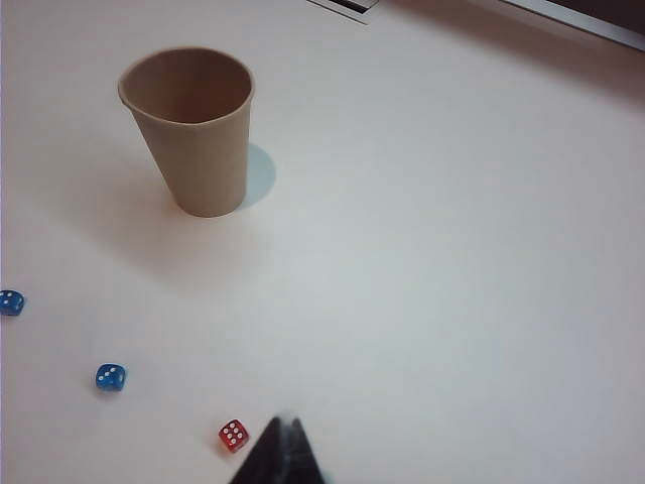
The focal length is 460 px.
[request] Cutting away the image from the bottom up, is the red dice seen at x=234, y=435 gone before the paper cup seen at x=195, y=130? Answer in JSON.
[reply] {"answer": "yes"}
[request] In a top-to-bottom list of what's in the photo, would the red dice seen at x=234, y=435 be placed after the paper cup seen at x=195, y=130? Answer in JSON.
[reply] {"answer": "yes"}
